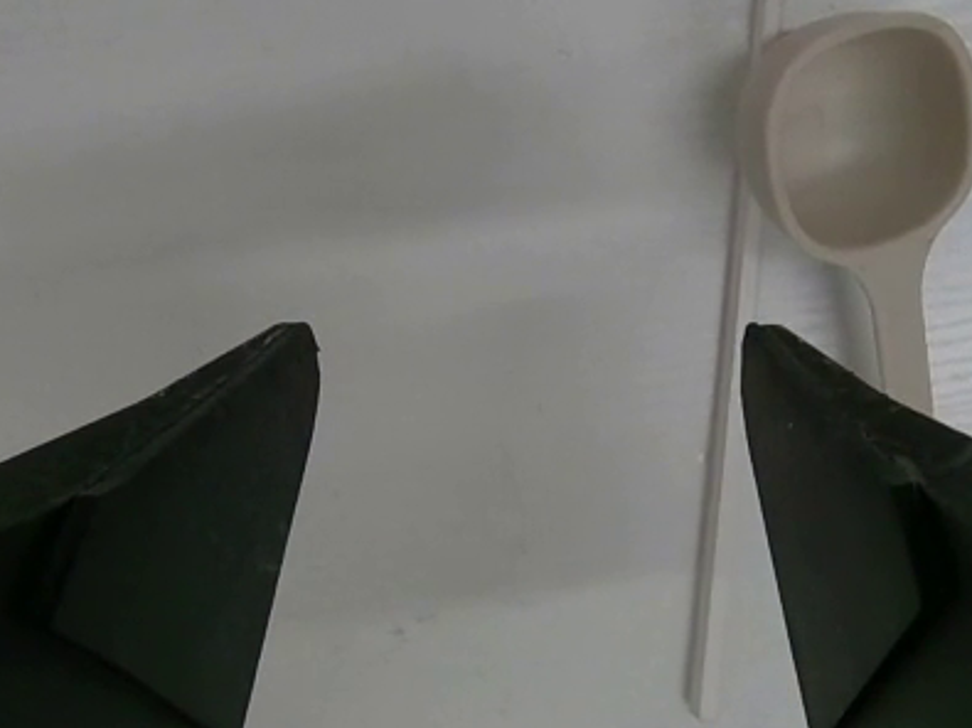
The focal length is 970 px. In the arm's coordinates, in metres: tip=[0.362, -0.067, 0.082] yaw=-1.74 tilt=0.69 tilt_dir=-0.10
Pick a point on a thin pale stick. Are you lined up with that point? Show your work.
Thin pale stick: at (724, 478)
Spot straight below the gripper: (549, 250)
Gap right in the picture ≈ 0.041 m
Gap up in the picture ≈ -0.056 m
Picture right, in the arm's axes = (cos(yaw), sin(yaw)) = (cos(-1.74), sin(-1.74)) = (-0.168, -0.986)
Picture up, in the arm's axes = (-sin(yaw), cos(yaw)) = (0.986, -0.168)
Move = gap right * picture right + gap up * picture up = 0.041 * (-0.168, -0.986) + (-0.056) * (0.986, -0.168) = (-0.062, -0.031) m
New position = tip + move = (0.362, -0.067) + (-0.062, -0.031) = (0.300, -0.098) m
Distance to move = sqrt((-0.062)^2 + (-0.031)^2) = 0.069 m
Lined up (within 0.02 m)? 0.069 >= 0.02, so no
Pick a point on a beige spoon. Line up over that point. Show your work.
Beige spoon: at (860, 116)
Spot straight below the gripper: (549, 250)
Gap right in the picture ≈ 0.066 m
Gap up in the picture ≈ 0.030 m
Picture right, in the arm's axes = (cos(yaw), sin(yaw)) = (cos(-1.74), sin(-1.74)) = (-0.168, -0.986)
Picture up, in the arm's axes = (-sin(yaw), cos(yaw)) = (0.986, -0.168)
Move = gap right * picture right + gap up * picture up = 0.066 * (-0.168, -0.986) + 0.030 * (0.986, -0.168) = (0.018, -0.070) m
New position = tip + move = (0.362, -0.067) + (0.018, -0.070) = (0.380, -0.137) m
Distance to move = sqrt(0.018^2 + (-0.070)^2) = 0.072 m
Lined up already (within 0.02 m)? 0.072 >= 0.02, so no
